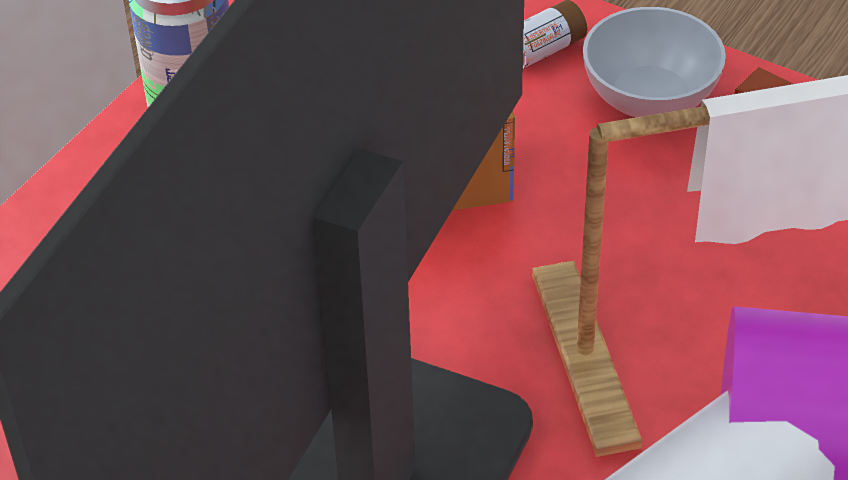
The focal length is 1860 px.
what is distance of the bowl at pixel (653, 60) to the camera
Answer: Around 143 centimetres.
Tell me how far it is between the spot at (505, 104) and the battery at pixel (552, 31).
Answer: Around 23 centimetres.
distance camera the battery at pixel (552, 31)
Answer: Around 143 centimetres.
